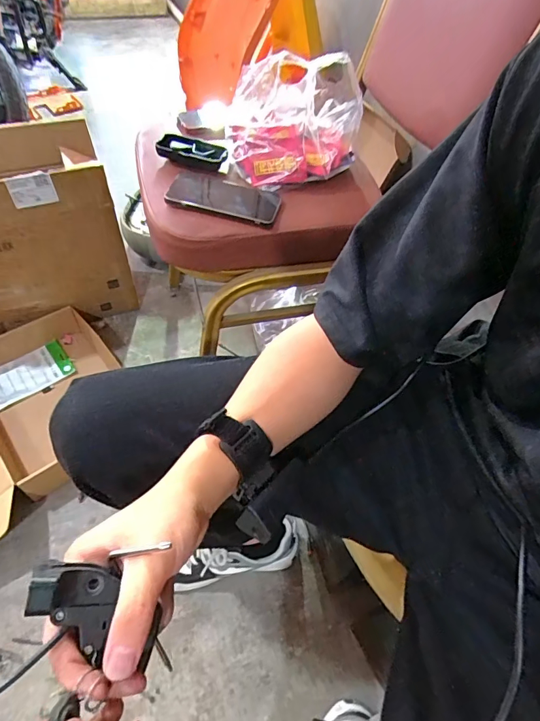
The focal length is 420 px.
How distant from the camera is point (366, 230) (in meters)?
0.38

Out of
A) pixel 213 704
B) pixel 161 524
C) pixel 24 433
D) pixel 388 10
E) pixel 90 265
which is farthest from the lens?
pixel 90 265

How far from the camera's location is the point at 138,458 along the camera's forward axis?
369 mm

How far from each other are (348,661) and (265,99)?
3.034 feet

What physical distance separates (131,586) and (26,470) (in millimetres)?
694

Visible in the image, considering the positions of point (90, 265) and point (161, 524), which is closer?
point (161, 524)

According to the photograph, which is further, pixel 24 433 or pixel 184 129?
pixel 24 433

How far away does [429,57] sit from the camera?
69.4 cm

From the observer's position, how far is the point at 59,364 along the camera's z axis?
40.24 inches

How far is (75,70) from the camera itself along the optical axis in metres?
2.09

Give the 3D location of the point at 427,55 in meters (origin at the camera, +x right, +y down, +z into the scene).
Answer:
(0.258, -0.499, 0.693)

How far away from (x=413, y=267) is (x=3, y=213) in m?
0.79

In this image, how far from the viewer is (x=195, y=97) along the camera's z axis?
1.52 metres

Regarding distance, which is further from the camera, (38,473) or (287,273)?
(38,473)

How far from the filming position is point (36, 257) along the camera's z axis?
0.91 meters

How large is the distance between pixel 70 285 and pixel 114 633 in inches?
36.98

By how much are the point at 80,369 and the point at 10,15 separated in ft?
4.29

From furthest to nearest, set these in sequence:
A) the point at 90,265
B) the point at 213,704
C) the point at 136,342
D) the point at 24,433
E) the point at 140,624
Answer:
the point at 136,342, the point at 90,265, the point at 24,433, the point at 213,704, the point at 140,624

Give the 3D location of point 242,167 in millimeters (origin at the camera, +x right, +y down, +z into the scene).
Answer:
(-45, -313, 688)

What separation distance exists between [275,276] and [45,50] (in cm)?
183.4

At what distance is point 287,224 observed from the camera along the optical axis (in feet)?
2.06

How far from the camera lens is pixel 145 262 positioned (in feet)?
4.18

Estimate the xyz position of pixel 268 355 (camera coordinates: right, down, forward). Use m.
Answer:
(-0.002, -0.005, 0.394)
